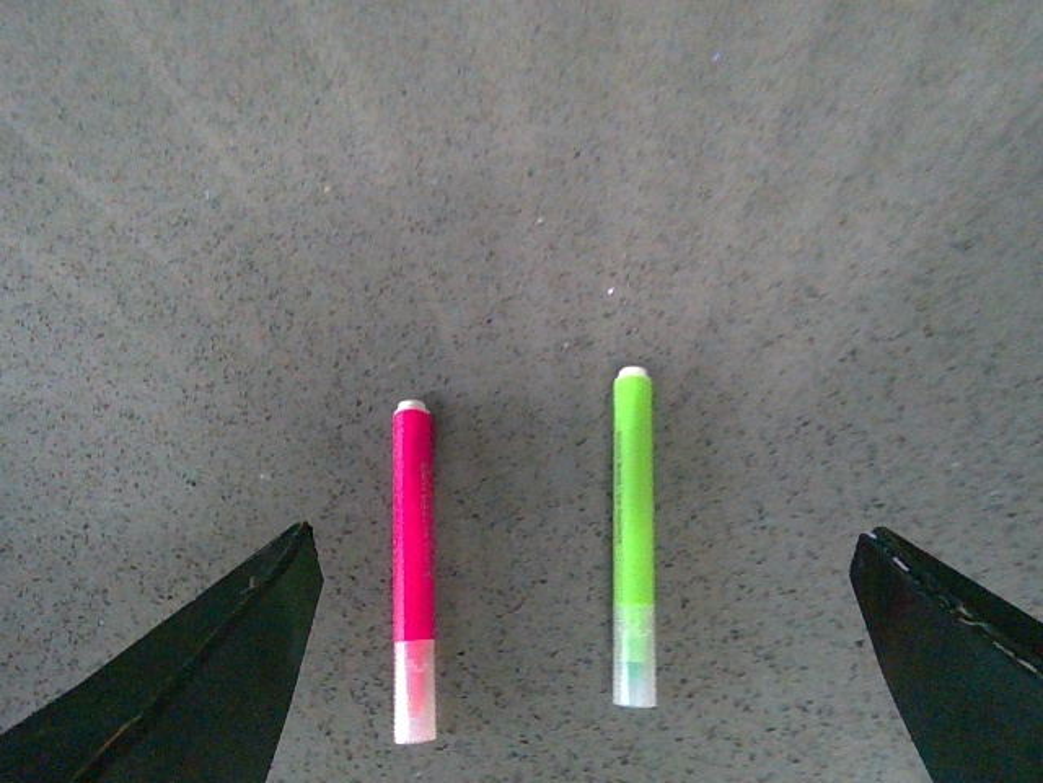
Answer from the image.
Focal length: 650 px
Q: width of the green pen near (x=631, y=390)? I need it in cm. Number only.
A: 1.6
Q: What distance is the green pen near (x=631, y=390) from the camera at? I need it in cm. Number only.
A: 27.0
